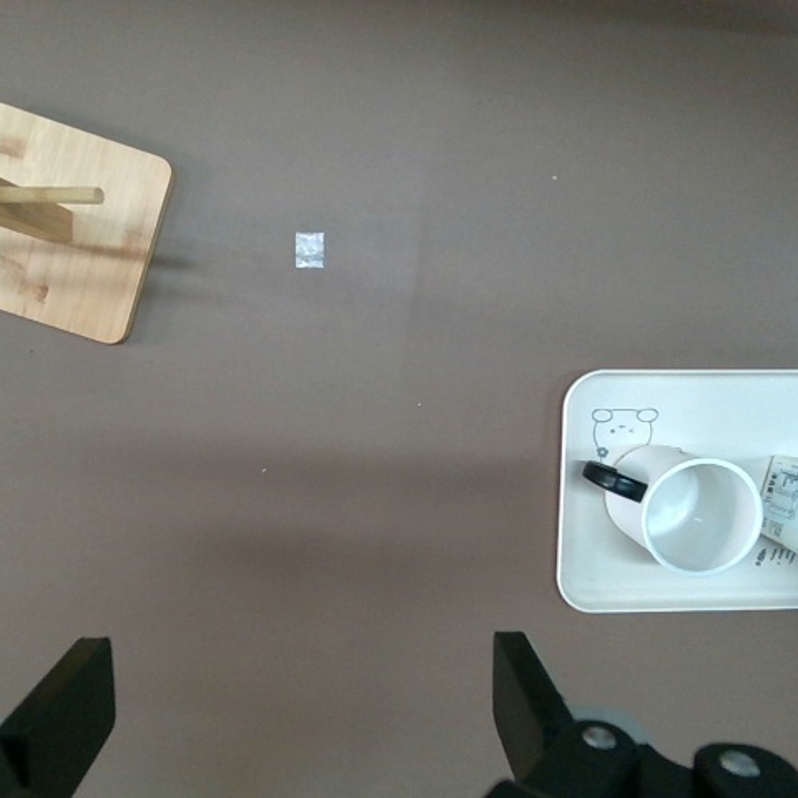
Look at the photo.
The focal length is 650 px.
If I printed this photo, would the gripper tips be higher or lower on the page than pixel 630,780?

Higher.

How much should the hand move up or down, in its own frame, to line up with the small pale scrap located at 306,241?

Up by 16.7 centimetres.

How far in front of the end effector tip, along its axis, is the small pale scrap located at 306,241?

39.4 centimetres.

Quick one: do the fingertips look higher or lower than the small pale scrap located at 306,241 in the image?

Lower.

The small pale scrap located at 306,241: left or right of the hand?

Left.

